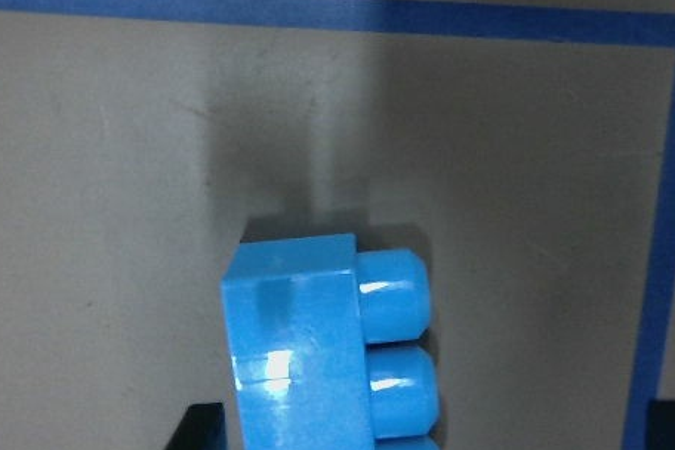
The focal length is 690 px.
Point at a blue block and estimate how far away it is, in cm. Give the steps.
Location: (338, 404)
Endpoints: (236, 387), (432, 371)
Size in pixels = √((432 − 236)² + (387 − 371)²) = 197 px
True size ≈ 5.6 cm
Distance from the camera = focal length × true size / size in pixels = 690 × 5.6 / 197 = 19.6 cm
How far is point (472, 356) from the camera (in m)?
0.225
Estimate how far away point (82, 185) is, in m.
0.208
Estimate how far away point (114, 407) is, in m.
0.226
